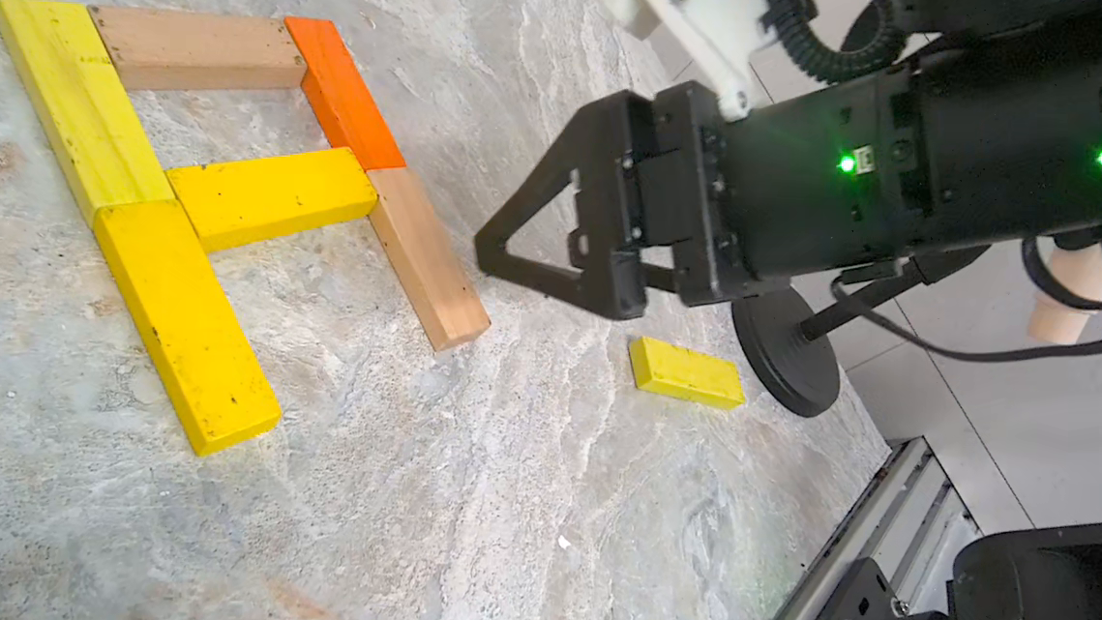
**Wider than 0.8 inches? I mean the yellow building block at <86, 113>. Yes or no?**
Yes.

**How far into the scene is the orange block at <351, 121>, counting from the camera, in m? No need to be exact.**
0.32

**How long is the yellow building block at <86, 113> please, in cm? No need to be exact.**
9

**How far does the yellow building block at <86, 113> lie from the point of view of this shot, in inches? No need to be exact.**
10

